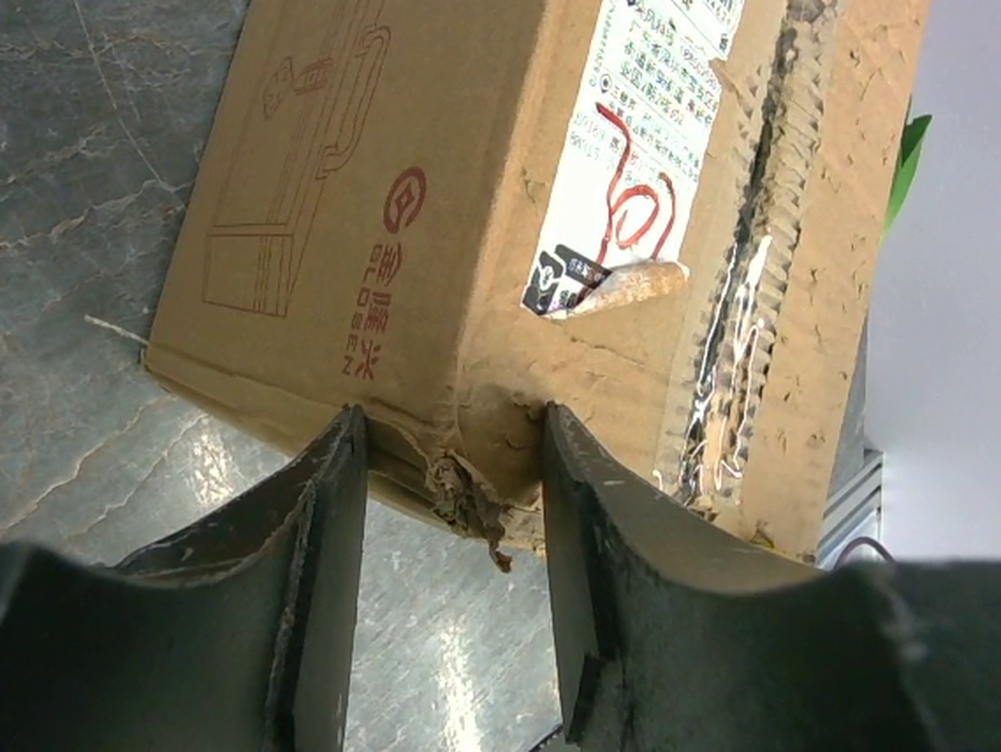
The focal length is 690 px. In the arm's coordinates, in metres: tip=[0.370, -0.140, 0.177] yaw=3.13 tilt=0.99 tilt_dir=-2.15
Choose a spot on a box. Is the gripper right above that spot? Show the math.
Box: at (440, 78)
Where the gripper would land: (453, 421)
Offset right in the image ≈ 0.002 m
Offset up in the image ≈ 0.074 m
Image right, in the arm's axes = (cos(yaw), sin(yaw)) = (cos(3.13), sin(3.13)) = (-1.000, 0.012)
Image up, in the arm's axes = (-sin(yaw), cos(yaw)) = (-0.012, -1.000)
Move = offset right × image right + offset up × image up = 0.002 × (-1.000, 0.012) + 0.074 × (-0.012, -1.000) = (-0.003, -0.074) m
New position = tip + move = (0.370, -0.140) + (-0.003, -0.074) = (0.367, -0.214) m
Distance to move = √((-0.003)² + (-0.074)²) = 0.074 m
Lined up (within 0.02 m)? 0.074 ≥ 0.02, so no
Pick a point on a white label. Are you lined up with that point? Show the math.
White label: at (648, 104)
Where the gripper would land: (453, 421)
Offset right in the image ≈ 0.040 m
Offset up in the image ≈ 0.068 m
Image right, in the arm's axes = (cos(yaw), sin(yaw)) = (cos(3.13), sin(3.13)) = (-1.000, 0.012)
Image up, in the arm's axes = (-sin(yaw), cos(yaw)) = (-0.012, -1.000)
Move = offset right × image right + offset up × image up = 0.040 × (-1.000, 0.012) + 0.068 × (-0.012, -1.000) = (-0.041, -0.068) m
New position = tip + move = (0.370, -0.140) + (-0.041, -0.068) = (0.329, -0.208) m
Distance to move = √((-0.041)² + (-0.068)²) = 0.079 m
Lined up (within 0.02 m)? 0.079 ≥ 0.02, so no
